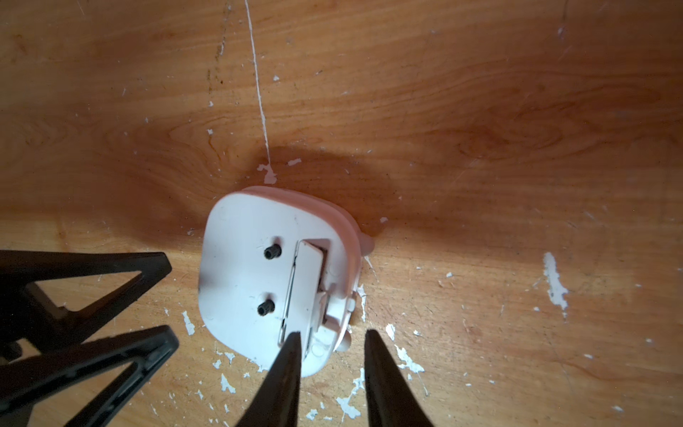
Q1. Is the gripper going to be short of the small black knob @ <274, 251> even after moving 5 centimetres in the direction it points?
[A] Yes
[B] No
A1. B

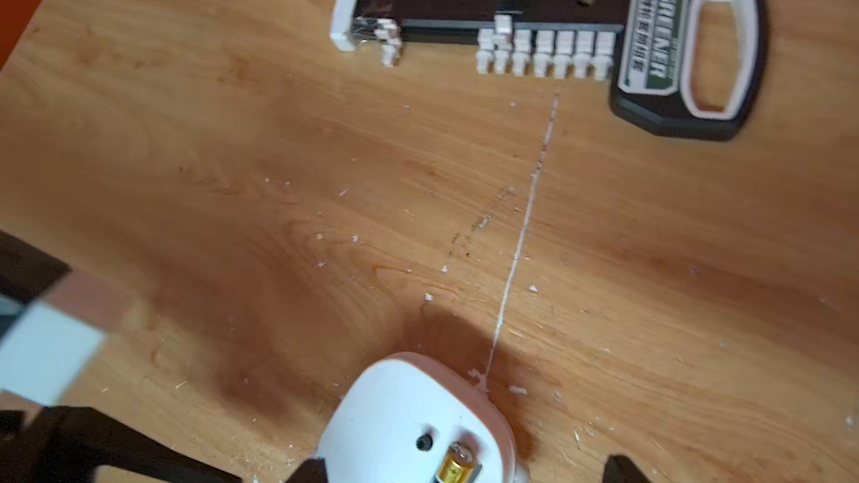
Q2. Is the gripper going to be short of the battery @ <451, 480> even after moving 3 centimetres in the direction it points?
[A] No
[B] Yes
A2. B

